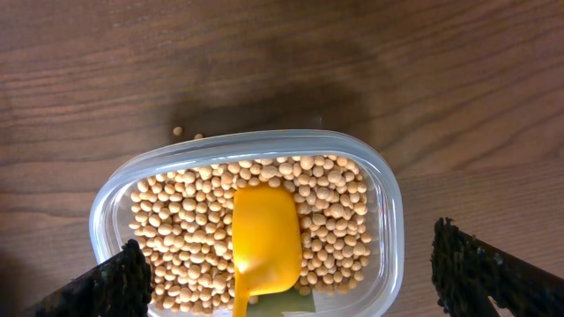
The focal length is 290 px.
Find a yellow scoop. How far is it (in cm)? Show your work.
Pixel: (267, 246)
Endpoints: (266, 186), (268, 292)
Size in pixels = √((268 − 266)² + (292 − 186)²) = 106 px
Physical size ≈ 6.0 cm
Depth = focal length × physical size / size in pixels = 290 × 6.0 / 106 = 16.4 cm
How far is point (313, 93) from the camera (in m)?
0.20
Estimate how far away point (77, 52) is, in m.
0.19
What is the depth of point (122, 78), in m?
0.20
